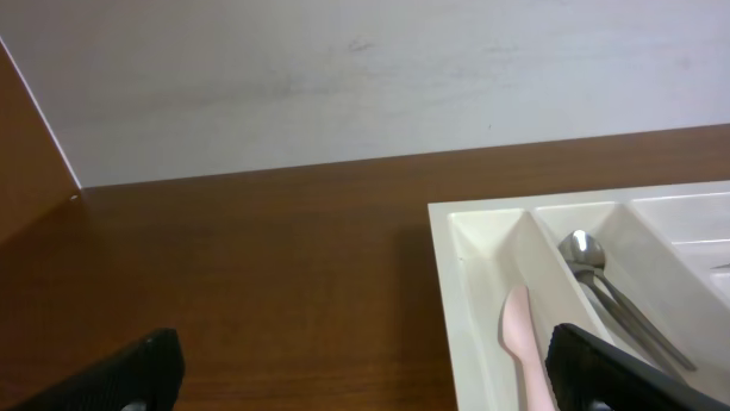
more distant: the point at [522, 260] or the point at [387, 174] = point at [387, 174]
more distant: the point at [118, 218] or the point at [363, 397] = point at [118, 218]
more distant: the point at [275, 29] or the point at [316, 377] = point at [275, 29]
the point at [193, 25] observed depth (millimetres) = 542
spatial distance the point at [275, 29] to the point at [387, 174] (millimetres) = 257
